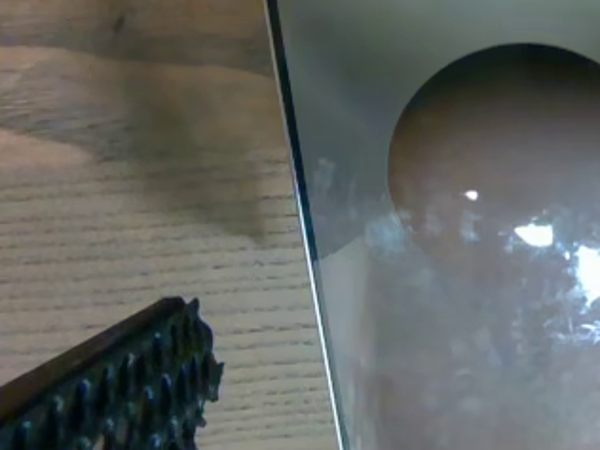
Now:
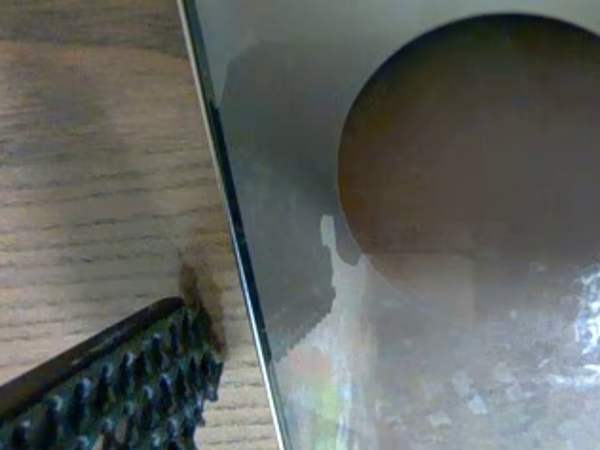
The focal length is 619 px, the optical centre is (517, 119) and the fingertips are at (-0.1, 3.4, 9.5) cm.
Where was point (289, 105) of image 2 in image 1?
[354, 114]
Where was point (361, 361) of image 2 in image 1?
[401, 322]
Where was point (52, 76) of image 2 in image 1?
[158, 89]
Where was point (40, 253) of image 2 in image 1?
[138, 232]
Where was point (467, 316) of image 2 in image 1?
[487, 284]
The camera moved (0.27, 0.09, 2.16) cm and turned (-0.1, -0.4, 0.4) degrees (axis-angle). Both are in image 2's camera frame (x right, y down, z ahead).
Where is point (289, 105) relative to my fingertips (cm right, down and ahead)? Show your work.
Same point in image 1: (354, 114)
Lens distortion: small
With the camera's turn undone = (354, 114) rotated by (0.1, 0.4, -0.4) degrees = (359, 114)
Parallax in x = 359 - 289 = 70 px
Pixels from centre = 359 - 517 = -158 px
Depth = (focal length * move right - pixels from centre * move ahead) / parallax = (619 * 0.27 - (-158) * 2.16) / 70 = (167.13 - (-341.28)) / 70 = 508.41 / 70 = 7.3 cm
Right of the camera = (x - centre x) * depth / focal length = (289 - 517) * 7.3 / 619 = -2.7 cm
Down from the camera = (y - centre y) * depth / focal length = (105 - 119) * 7.3 / 619 = -0.2 cm
Offset = (right, down, depth) - fingertips = (-2.7, -0.2, 7.3) - (-0.1, 3.4, 9.5) = (-2.6, -3.6, -2.2) cm
Is that point where the fingertips would close? no
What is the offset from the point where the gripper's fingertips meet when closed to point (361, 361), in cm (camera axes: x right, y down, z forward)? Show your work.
Same point in image 1: (401, 322)
Lens distortion: small
With the camera's turn undone = (401, 322) rotated by (0.1, 0.4, -0.4) degrees = (407, 321)
Parallax in x = 407 - 361 = 46 px
Pixels from centre = 407 - 517 = -110 px
Depth = (focal length * move right - pixels from centre * move ahead) / parallax = (619 * 0.27 - (-110) * 2.16) / 46 = (167.13 - (-237.6)) / 46 = 404.73 / 46 = 8.8 cm
Right of the camera = (x - centre x) * depth / focal length = (361 - 517) * 8.8 / 619 = -2.2 cm
Down from the camera = (y - centre y) * depth / focal length = (361 - 119) * 8.8 / 619 = 3.4 cm
Offset = (right, down, depth) - fingertips = (-2.2, 3.4, 8.8) - (-0.1, 3.4, 9.5) = (-2.1, 0.0, -0.7) cm
Is that point where the fingertips would close? maybe
